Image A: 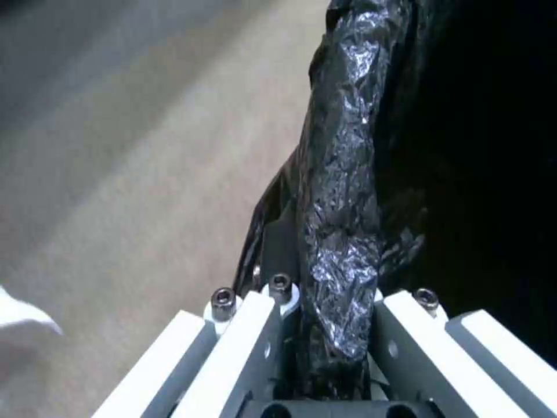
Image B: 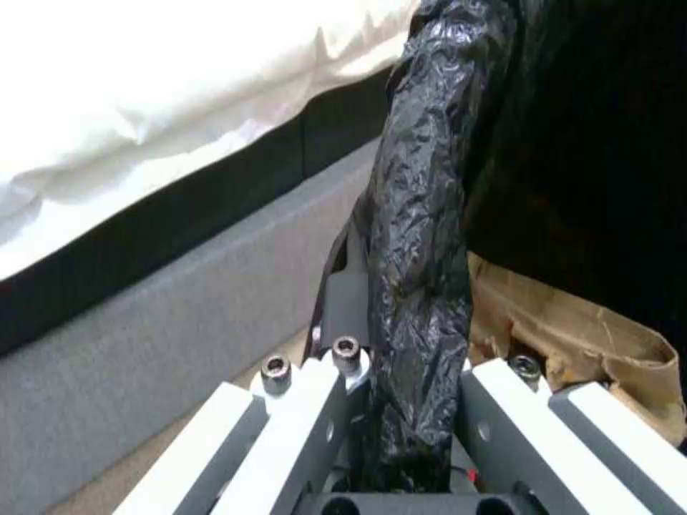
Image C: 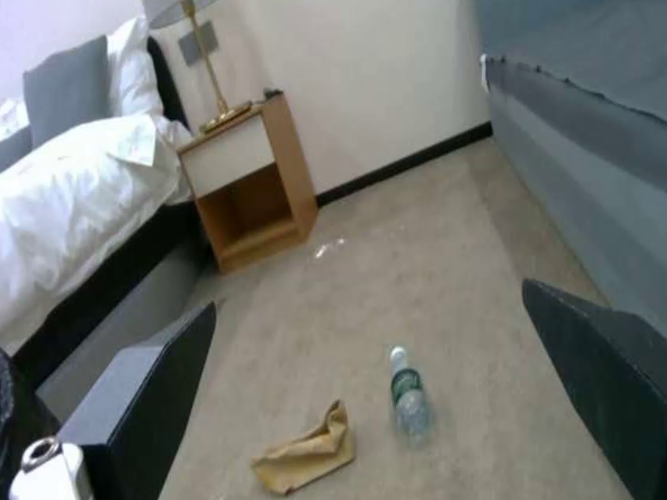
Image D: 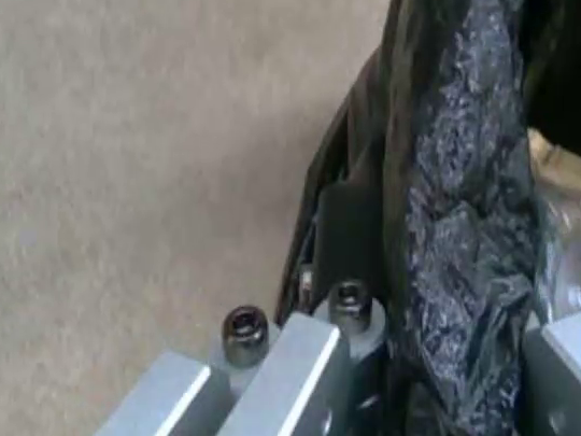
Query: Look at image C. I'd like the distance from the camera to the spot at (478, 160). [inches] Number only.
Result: 58.8
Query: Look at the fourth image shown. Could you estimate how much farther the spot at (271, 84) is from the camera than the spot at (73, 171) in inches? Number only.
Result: 1.9
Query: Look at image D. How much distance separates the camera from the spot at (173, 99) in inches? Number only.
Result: 13.2
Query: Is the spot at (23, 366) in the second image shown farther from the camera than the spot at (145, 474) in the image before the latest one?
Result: yep
